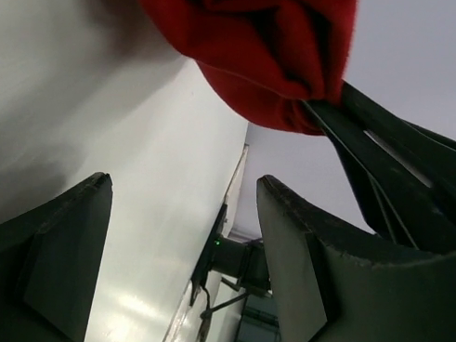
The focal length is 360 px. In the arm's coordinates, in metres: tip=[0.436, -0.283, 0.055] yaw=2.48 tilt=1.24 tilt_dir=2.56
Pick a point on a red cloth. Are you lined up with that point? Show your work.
Red cloth: pixel (253, 0)
Where the gripper would land if it went straight down: (96, 151)
Offset right in the picture ≈ 0.023 m
Offset up in the picture ≈ 0.067 m
Picture right, in the arm's axes = (cos(yaw), sin(yaw)) = (cos(2.48), sin(2.48)) = (-0.789, 0.614)
Picture up, in the arm's axes = (-sin(yaw), cos(yaw)) = (-0.614, -0.789)
Move = offset right · picture right + offset up · picture up = 0.023 · (-0.789, 0.614) + 0.067 · (-0.614, -0.789) = (-0.059, -0.039) m
New position = tip + move = (0.436, -0.283) + (-0.059, -0.039) = (0.377, -0.322) m
Distance to move = √((-0.059)² + (-0.039)²) = 0.071 m
Lined up (within 0.02 m)? 0.071 ≥ 0.02, so no
